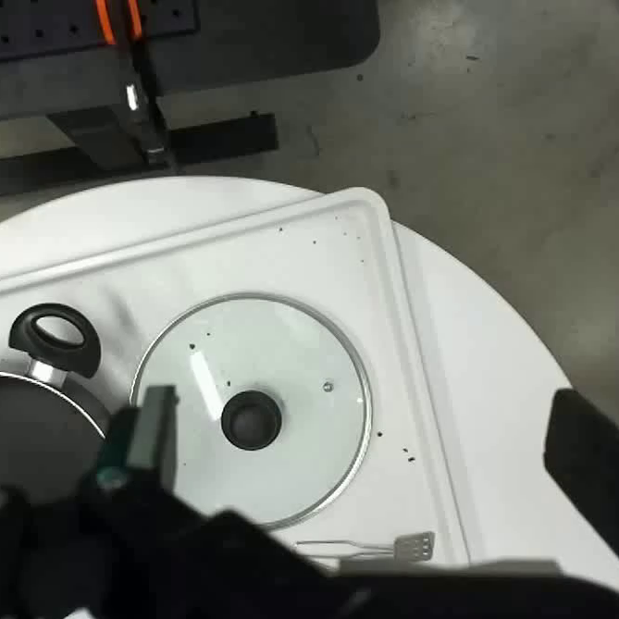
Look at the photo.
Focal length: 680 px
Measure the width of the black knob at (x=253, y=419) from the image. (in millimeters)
Around 59 millimeters across.

